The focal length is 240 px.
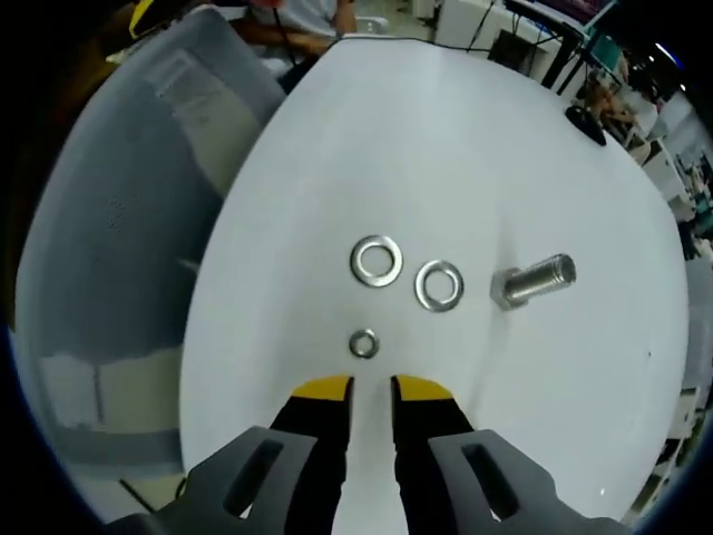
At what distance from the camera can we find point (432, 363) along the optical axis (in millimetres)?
143

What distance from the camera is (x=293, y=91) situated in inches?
8.20

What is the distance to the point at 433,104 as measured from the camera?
20.1cm

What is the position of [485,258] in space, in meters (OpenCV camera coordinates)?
(0.089, -0.011, 0.160)

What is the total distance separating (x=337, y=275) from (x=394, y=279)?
0.126 feet

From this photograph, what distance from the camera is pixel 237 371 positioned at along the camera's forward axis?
14.0 cm

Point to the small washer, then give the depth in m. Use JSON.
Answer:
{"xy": [363, 343], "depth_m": 0.146}

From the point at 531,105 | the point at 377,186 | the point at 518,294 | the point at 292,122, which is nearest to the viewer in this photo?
the point at 518,294

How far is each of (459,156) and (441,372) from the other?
17.9cm

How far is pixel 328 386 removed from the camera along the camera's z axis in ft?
0.290

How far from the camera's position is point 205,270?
0.157m

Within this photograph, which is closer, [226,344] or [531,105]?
[226,344]

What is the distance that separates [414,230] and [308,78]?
0.803ft

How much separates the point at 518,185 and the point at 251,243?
238 millimetres

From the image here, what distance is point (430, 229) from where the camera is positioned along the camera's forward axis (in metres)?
0.165

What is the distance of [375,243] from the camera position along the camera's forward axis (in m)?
0.161

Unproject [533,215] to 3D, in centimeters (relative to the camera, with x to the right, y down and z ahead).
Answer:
(15.2, -5.2, 17.0)

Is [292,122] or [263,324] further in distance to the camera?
[292,122]
